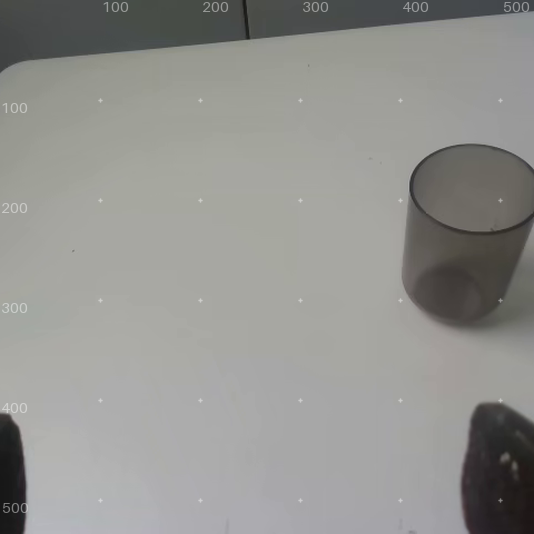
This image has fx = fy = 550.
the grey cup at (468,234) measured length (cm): 12.2
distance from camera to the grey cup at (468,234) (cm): 33.1
